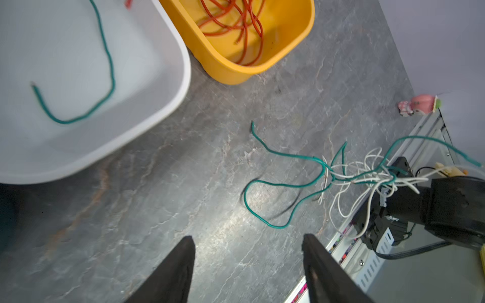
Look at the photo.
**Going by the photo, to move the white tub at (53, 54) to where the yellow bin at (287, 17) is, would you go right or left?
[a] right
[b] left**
a

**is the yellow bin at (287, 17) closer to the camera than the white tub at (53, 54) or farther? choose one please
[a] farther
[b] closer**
a

